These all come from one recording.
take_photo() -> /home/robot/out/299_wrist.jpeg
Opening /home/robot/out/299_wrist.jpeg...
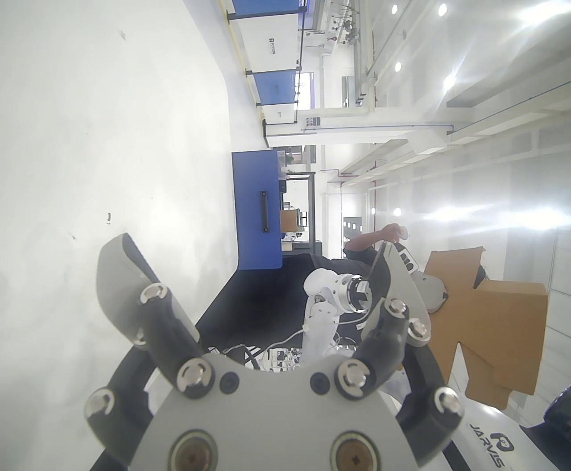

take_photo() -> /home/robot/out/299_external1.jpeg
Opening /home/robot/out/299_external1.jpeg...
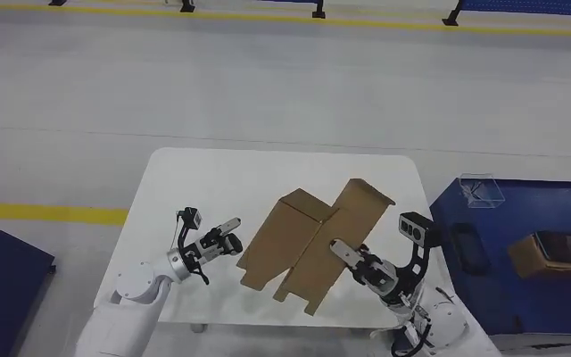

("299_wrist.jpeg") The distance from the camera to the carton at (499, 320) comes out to 23 cm.
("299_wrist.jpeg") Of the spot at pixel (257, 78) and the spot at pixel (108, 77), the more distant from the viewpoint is the spot at pixel (257, 78).
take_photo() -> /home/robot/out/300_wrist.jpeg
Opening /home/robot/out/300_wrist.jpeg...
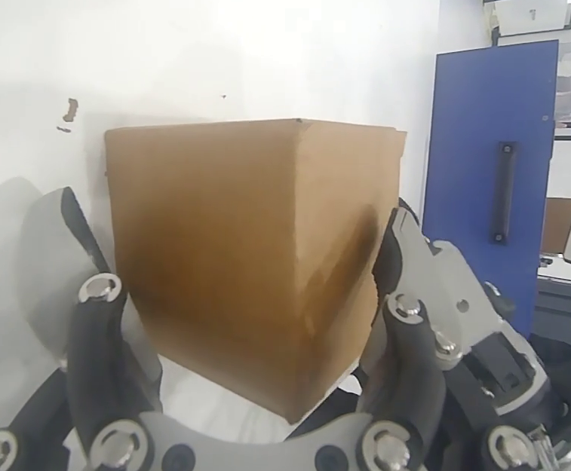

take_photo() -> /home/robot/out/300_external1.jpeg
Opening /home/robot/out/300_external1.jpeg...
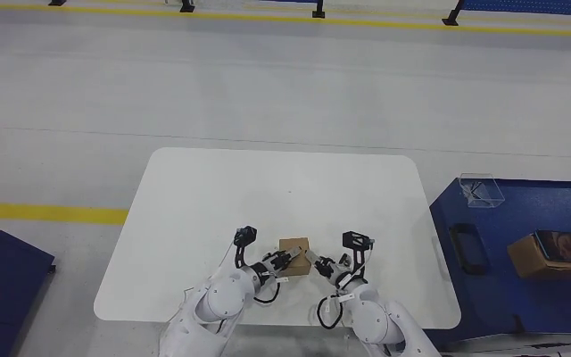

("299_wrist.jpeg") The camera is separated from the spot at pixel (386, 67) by 499 cm.
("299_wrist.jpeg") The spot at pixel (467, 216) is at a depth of 510 cm.
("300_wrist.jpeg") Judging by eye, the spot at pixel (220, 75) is 17 cm from the camera.
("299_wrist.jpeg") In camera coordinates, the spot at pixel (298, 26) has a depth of 335 cm.
